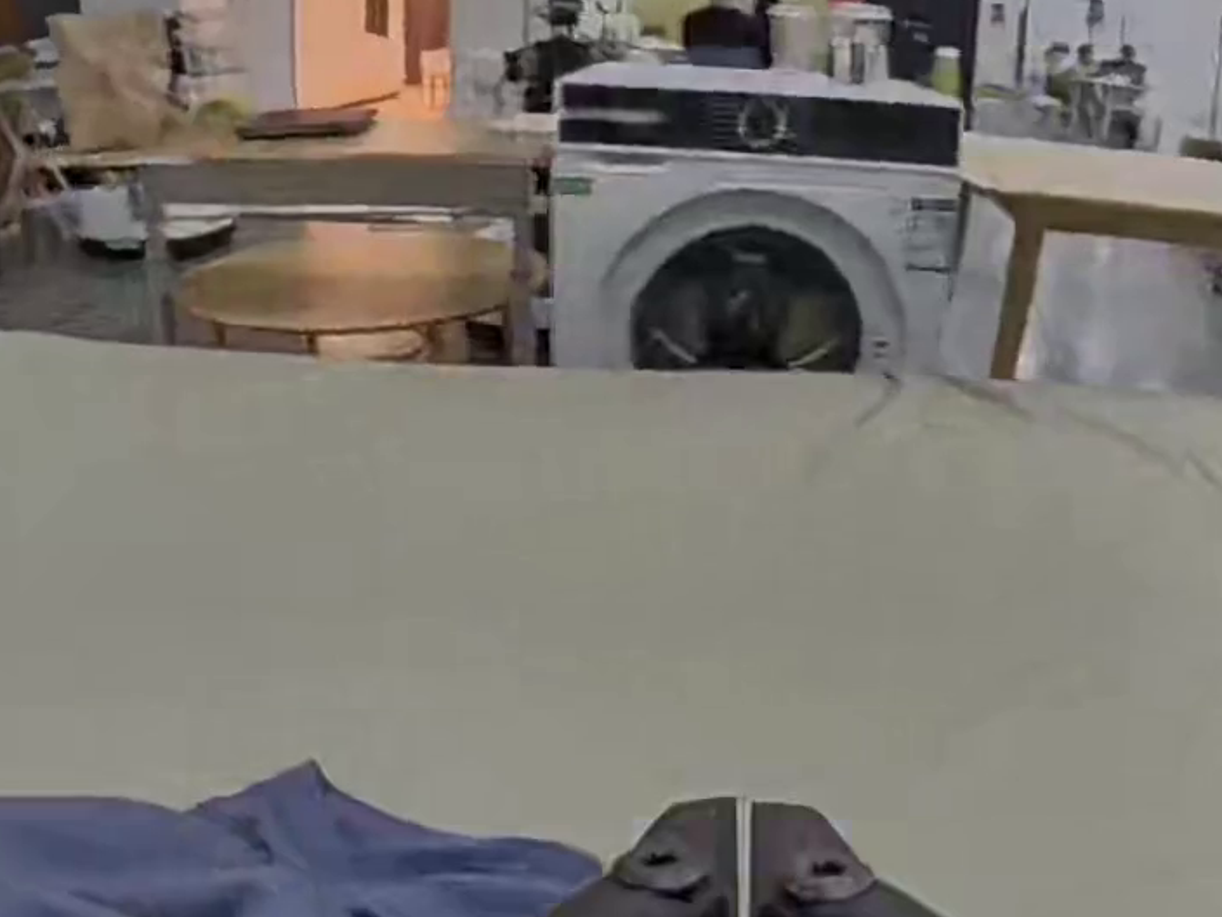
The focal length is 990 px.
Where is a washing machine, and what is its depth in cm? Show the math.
Position in the image: (735, 212)
Edges: (550, 214), (960, 221)
Span in the image = sqrt((960 - 550)^2 + (221 - 214)^2) = 410 px
Physical span ≈ 58.4 cm
Distance = focal length * physical span / span in the image = 990 * 58.4 / 410 = 141.0 cm
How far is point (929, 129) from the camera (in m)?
1.336
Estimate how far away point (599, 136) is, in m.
1.342
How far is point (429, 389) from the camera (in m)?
0.946
